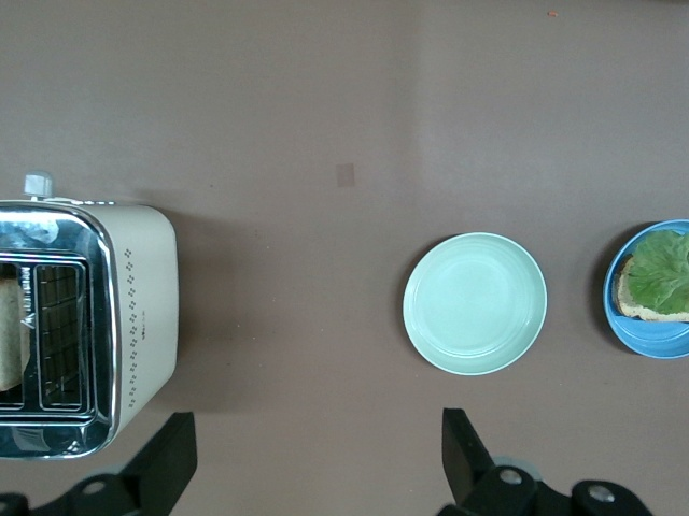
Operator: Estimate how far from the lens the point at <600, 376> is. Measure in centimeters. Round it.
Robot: I'd estimate 61 centimeters.
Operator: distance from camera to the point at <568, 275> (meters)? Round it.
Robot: Approximately 0.59 meters.
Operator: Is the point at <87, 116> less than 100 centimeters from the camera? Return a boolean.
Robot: True
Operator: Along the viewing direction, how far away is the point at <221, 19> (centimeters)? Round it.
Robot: About 52 centimeters.
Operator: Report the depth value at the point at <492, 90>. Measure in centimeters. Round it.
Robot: Somewhere near 55 centimeters.
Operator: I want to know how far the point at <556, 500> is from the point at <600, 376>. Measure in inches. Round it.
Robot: Straight line: 24 inches.
